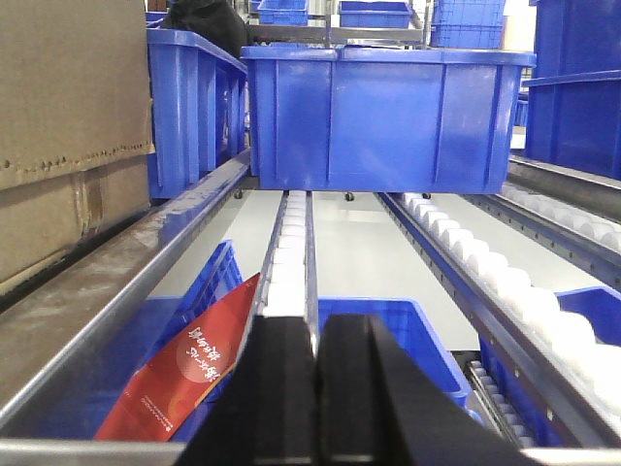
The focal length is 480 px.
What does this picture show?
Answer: It shows a storage rack with white roller rows and metal rails, holding blue plastic bins and a brown cardboard item.
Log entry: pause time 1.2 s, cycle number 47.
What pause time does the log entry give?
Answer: The pause time is 1.2 s.
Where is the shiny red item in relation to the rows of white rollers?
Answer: It is below the level of the rollers, in the gap to the left of the middle row.
Is the roller track at (290, 263) nearer to the point the photo was taken from than the spot at (574, 371)?
Answer: no
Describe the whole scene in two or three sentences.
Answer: The view looks along a rack with metal rails and rows of white rollers, with blue plastic bins resting on it and more blue containers visible below. A brown cardboard surface stands on the left, and a shiny red item with pale markings lies lower down. Dark gripper parts show at the bottom edge.
What is the depth separation between the carton at (67, 125) and the spot at (101, 138), the farther of the two, in cm? Number only.
Answer: 4.9
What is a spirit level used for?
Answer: It is used to check whether a surface is perfectly horizontal or vertical.
How much further from the camera does the spot at (85, 443) appear to be than the spot at (490, 446), in cm? Number only.
Answer: 8.0
